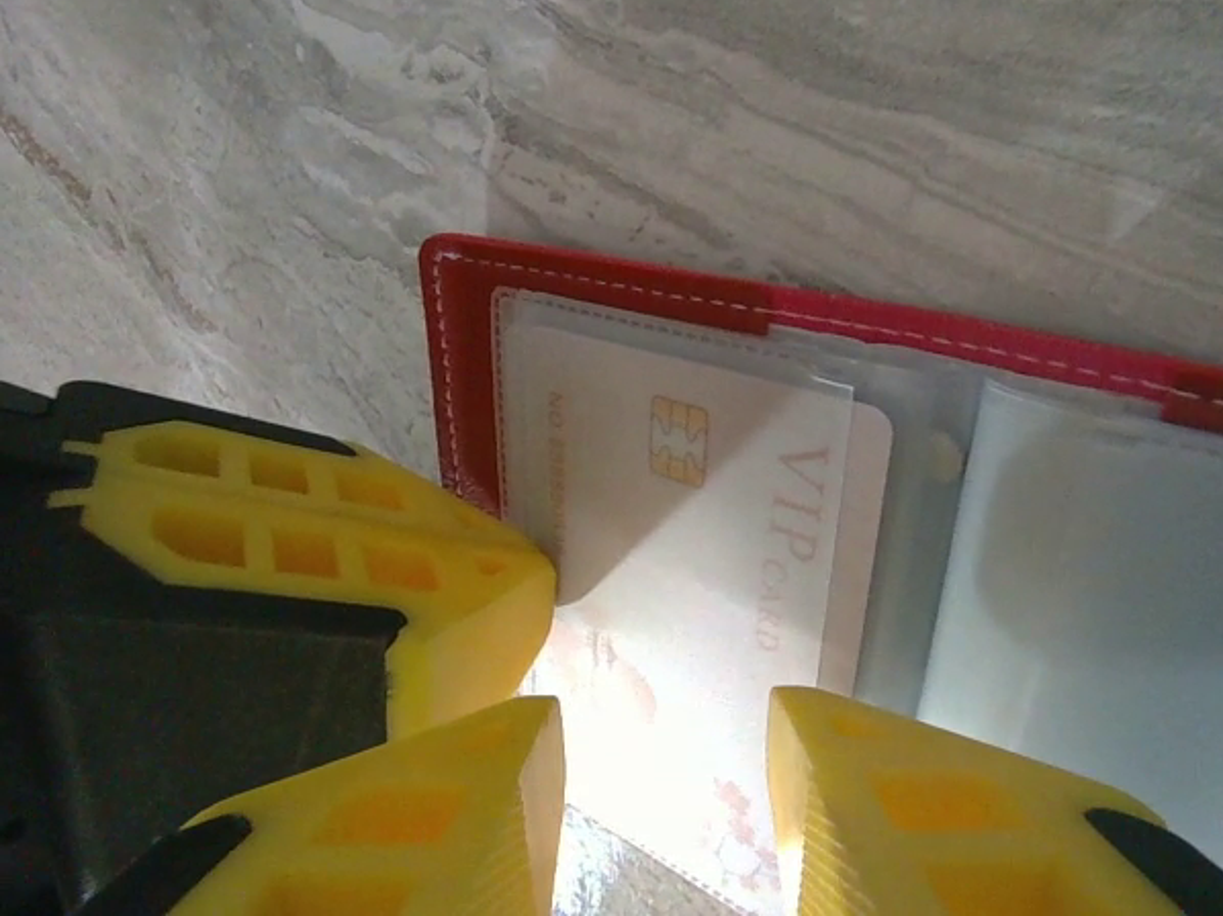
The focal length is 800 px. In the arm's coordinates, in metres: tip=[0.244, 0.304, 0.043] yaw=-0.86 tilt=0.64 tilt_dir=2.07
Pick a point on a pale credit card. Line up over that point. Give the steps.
Pale credit card: pixel (706, 518)
Spot straight below the gripper: (750, 647)
Error right in the image ≈ -0.007 m
Error up in the image ≈ 0.018 m
Image right, in the arm's axes = (cos(yaw), sin(yaw)) = (cos(-0.86), sin(-0.86)) = (0.652, -0.758)
Image up, in the arm's axes = (-sin(yaw), cos(yaw)) = (0.758, 0.652)
Move = error right × image right + error up × image up = -0.007 × (0.652, -0.758) + 0.018 × (0.758, 0.652) = (0.009, 0.017) m
Goal = tip + move = (0.244, 0.304) + (0.009, 0.017) = (0.253, 0.321) m
Distance to move = √(0.009² + 0.017²) = 0.019 m
Lined up before the move (within 0.02 m)? 0.019 < 0.02, so yes
